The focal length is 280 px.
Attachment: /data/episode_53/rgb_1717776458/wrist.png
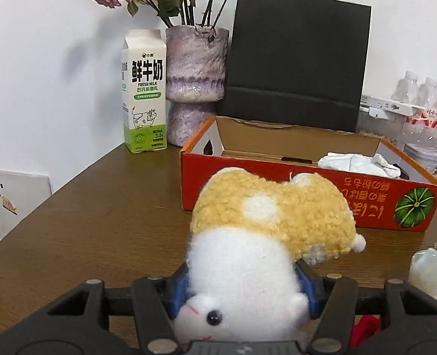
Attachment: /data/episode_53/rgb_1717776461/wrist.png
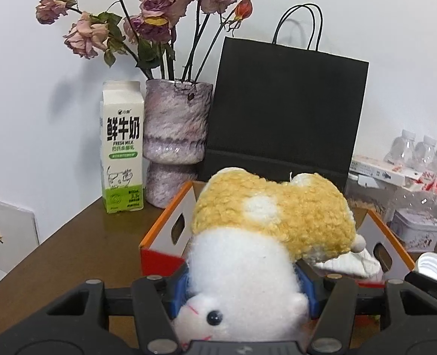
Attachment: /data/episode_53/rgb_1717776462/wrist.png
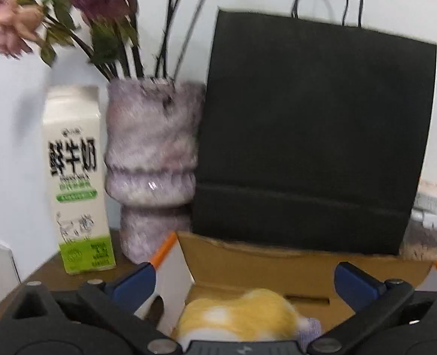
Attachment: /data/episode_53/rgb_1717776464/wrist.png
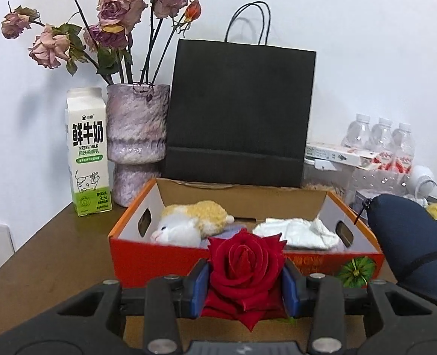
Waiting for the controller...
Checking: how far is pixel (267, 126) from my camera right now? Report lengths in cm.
48.9 cm
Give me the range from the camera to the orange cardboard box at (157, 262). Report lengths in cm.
29.1 cm
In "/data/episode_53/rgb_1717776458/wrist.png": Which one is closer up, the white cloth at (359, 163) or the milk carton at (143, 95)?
The white cloth
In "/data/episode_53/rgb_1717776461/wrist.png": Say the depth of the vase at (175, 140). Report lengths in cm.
47.8 cm
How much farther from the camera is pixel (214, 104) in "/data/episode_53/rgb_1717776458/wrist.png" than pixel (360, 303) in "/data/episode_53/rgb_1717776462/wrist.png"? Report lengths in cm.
44.1 cm
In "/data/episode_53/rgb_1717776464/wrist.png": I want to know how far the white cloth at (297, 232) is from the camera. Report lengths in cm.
34.2 cm
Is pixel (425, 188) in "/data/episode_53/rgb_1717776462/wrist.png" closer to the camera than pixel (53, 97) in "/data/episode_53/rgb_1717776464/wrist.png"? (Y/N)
Y
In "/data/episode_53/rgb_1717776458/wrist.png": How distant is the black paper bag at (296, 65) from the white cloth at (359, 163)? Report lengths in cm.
23.6 cm
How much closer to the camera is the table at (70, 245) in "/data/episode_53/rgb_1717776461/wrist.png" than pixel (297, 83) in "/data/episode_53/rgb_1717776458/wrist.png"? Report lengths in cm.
10.7 cm
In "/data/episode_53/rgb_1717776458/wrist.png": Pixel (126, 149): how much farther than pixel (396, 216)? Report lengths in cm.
24.5 cm
